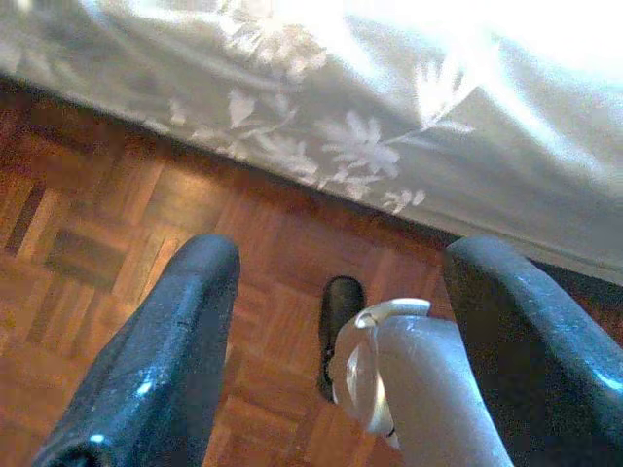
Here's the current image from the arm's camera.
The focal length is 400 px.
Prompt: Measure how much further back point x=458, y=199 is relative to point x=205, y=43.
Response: ~3.1in

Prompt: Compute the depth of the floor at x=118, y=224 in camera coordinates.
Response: ~26.4in

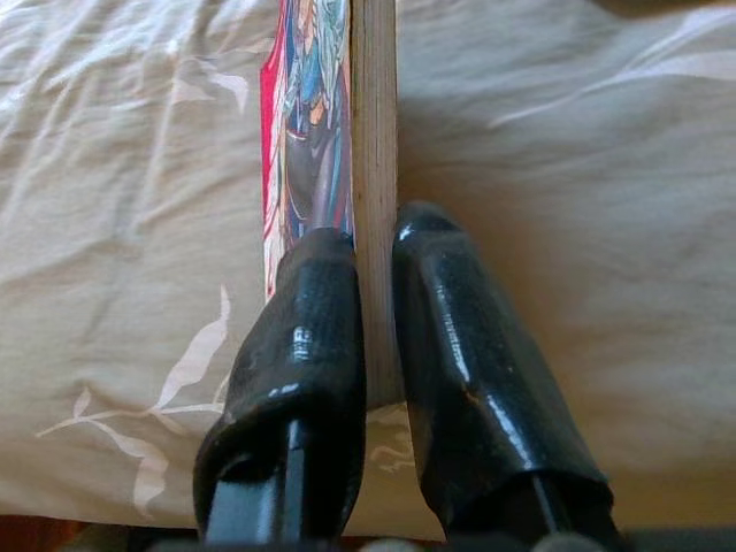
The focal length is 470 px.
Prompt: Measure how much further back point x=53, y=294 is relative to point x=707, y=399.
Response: ~5.9in

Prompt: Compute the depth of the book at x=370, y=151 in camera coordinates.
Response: ~3.6in

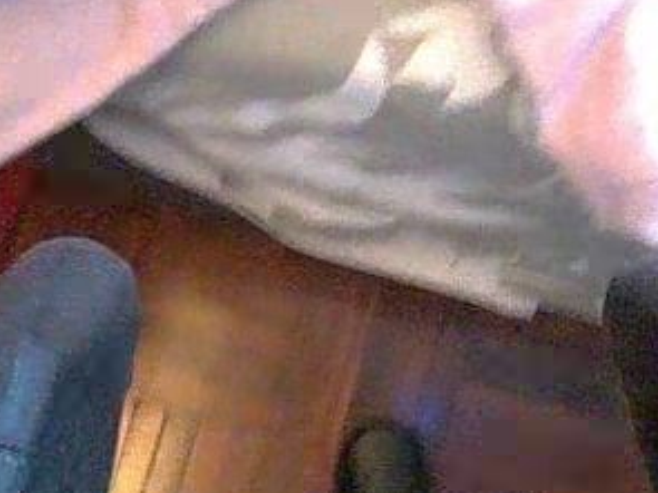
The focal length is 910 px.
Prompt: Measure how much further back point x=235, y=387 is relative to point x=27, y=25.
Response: ~15.8in

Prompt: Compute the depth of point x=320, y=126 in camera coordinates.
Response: ~12.3in

